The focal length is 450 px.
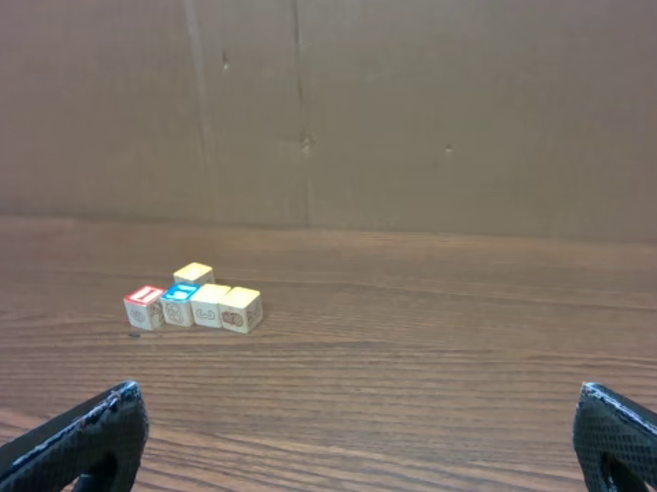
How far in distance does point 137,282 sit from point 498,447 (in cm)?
42.7

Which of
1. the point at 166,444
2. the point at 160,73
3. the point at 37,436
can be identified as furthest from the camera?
the point at 160,73

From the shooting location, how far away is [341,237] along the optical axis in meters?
0.625

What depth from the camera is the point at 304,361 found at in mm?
389

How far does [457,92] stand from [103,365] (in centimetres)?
48.2

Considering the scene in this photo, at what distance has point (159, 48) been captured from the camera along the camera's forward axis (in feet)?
1.969

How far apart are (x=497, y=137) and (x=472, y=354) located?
0.297m

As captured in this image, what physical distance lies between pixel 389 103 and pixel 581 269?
30.9 centimetres

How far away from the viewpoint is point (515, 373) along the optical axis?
0.357 meters

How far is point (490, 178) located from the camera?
1.870ft

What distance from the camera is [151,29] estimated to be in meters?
0.592

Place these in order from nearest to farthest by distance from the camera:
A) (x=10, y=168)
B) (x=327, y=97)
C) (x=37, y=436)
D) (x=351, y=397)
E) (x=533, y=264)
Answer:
1. (x=37, y=436)
2. (x=351, y=397)
3. (x=533, y=264)
4. (x=327, y=97)
5. (x=10, y=168)

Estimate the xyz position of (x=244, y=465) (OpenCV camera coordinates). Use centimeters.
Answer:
(-5.6, 14.7, 30.0)

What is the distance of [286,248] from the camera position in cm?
60.1

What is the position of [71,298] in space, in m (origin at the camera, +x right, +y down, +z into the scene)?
(-0.285, 0.059, 0.511)

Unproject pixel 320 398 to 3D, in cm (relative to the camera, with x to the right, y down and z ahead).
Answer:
(-0.5, 12.0, 34.9)

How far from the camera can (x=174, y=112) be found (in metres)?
0.634

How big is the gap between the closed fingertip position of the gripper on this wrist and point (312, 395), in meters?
0.272

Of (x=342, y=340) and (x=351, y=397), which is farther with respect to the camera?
(x=342, y=340)

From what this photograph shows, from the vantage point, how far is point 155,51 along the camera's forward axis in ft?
1.980

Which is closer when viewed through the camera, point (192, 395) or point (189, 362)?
point (192, 395)

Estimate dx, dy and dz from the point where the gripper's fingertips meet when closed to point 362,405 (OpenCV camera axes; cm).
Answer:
(2.0, 8.8, 24.6)

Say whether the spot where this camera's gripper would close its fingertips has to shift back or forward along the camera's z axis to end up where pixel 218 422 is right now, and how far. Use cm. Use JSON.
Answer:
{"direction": "forward", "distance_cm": 23.9}

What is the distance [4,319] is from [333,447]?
1.267 ft

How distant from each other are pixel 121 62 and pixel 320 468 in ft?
1.923

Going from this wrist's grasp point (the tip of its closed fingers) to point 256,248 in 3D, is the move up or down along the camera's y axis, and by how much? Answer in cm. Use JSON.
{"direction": "up", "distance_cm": 3.2}

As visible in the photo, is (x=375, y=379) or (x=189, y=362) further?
(x=189, y=362)
